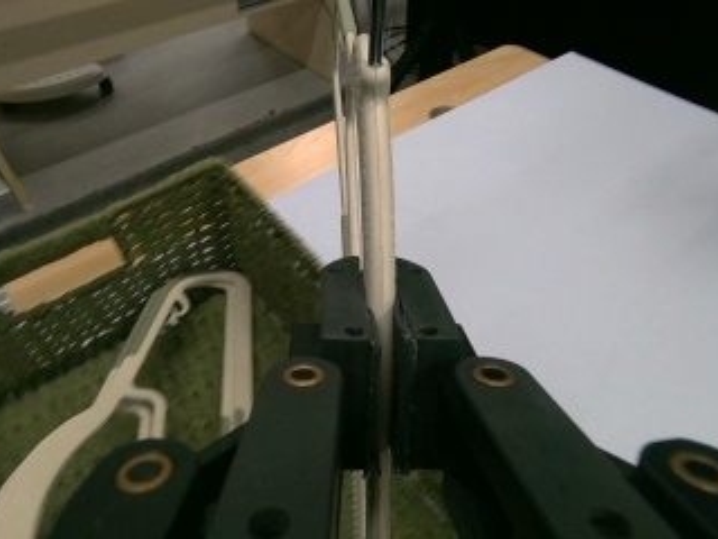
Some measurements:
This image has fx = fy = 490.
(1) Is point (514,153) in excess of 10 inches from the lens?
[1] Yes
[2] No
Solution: 1
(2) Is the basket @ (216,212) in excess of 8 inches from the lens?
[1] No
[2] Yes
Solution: 2
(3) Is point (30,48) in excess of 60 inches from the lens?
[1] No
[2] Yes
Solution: 1
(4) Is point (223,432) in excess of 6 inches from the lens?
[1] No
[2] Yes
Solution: 2
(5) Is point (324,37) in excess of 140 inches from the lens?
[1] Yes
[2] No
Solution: 2
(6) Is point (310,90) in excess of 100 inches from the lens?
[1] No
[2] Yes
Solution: 1
